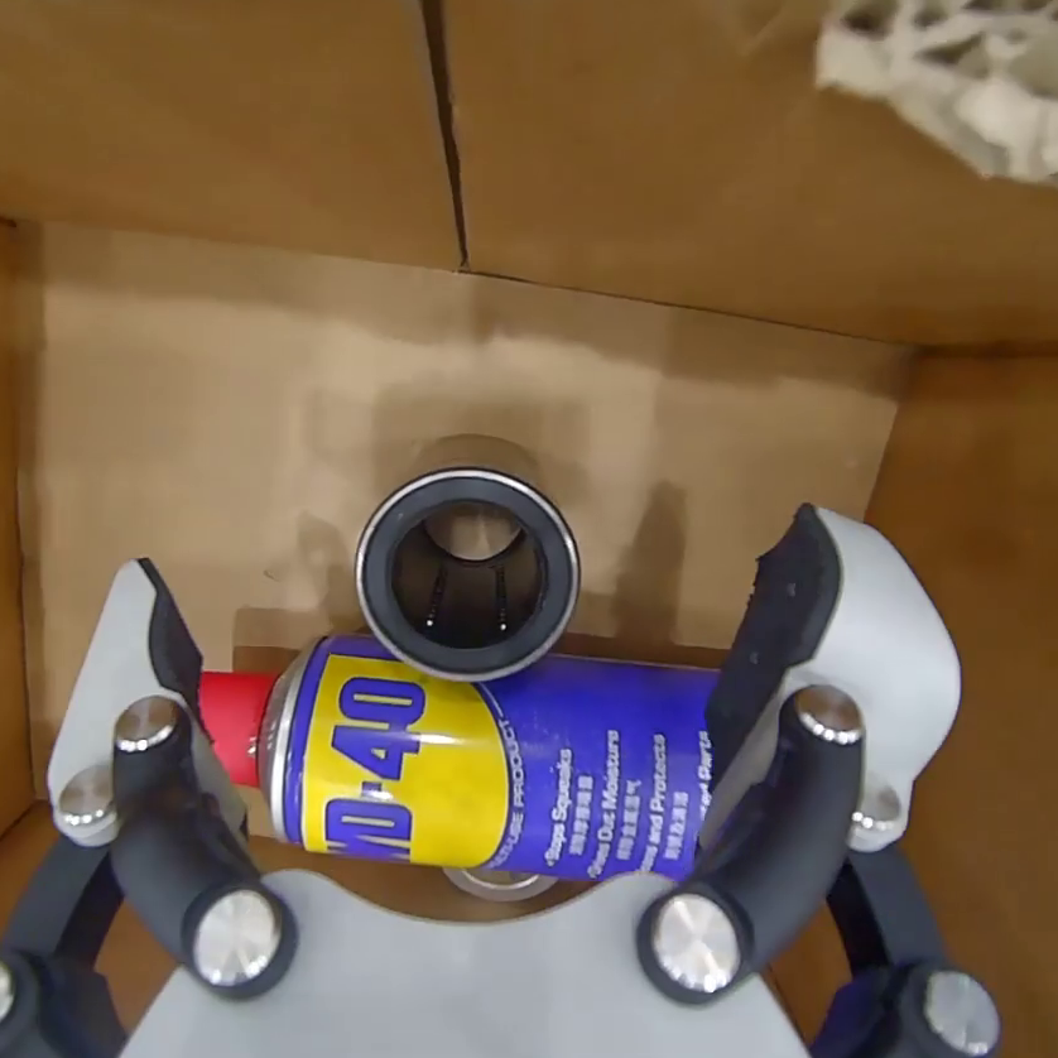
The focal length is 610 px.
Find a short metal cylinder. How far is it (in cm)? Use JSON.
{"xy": [465, 591], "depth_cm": 18.0}
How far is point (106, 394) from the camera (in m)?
0.19
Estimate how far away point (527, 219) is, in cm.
11.9
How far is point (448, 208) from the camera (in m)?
0.12
